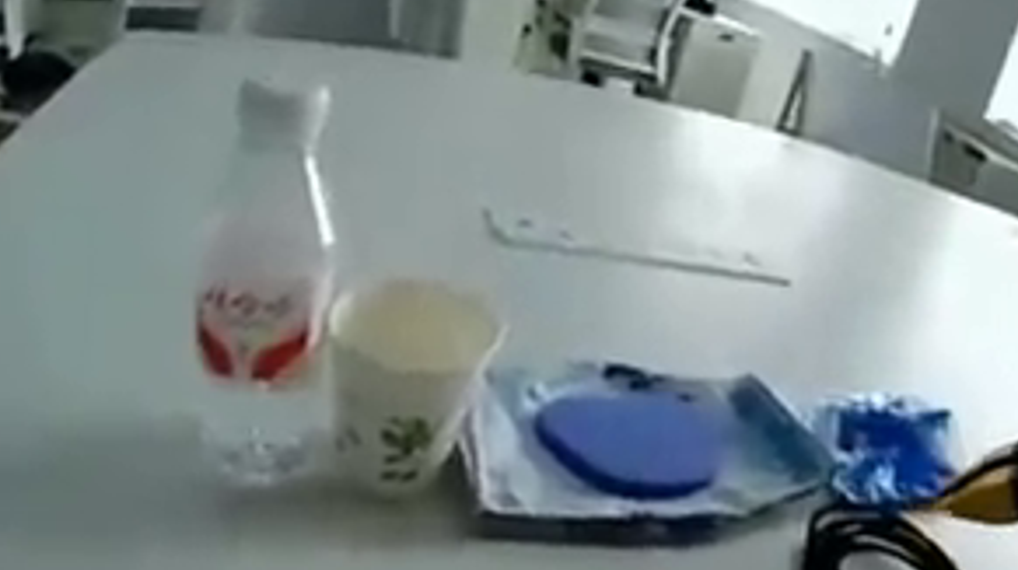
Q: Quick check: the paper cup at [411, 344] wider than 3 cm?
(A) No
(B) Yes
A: (B)
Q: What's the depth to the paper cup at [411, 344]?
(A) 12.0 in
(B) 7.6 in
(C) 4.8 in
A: (A)
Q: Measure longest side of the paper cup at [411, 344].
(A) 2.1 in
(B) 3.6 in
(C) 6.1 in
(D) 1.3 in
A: (B)
